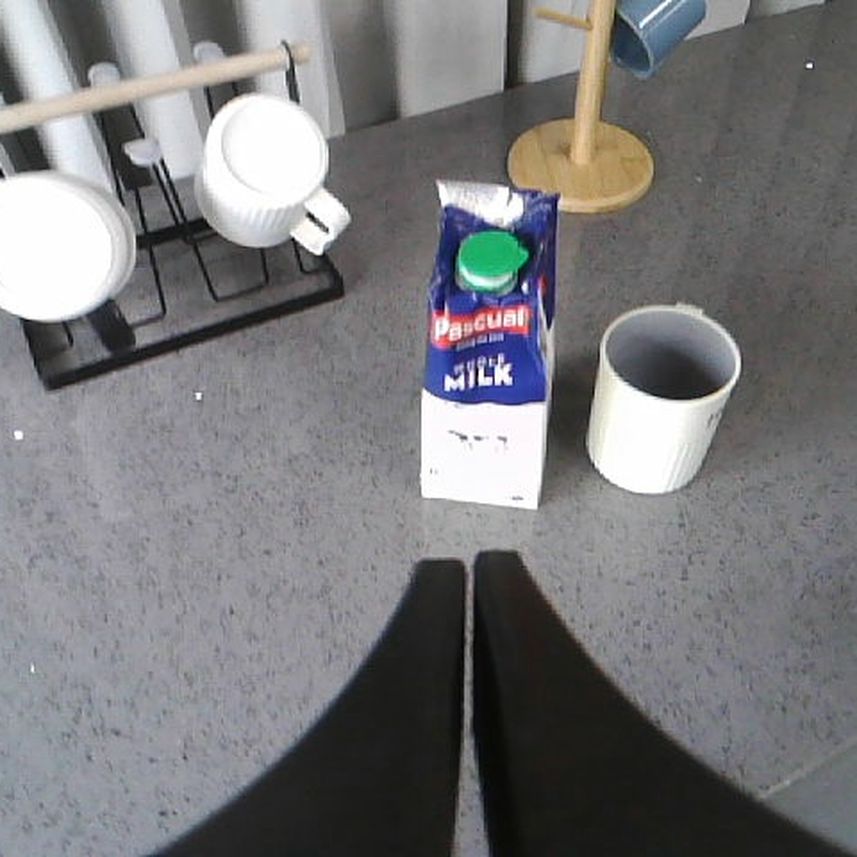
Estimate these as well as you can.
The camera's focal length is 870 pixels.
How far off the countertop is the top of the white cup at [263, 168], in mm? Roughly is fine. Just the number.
164
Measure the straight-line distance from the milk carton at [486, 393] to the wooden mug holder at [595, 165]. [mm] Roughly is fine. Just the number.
400
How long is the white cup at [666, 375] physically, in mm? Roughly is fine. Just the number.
122
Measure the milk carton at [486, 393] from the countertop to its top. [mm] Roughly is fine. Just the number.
195
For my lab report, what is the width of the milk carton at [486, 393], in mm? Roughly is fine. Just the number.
67
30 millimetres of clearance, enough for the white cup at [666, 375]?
Nope
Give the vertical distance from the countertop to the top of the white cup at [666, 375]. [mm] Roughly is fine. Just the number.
93
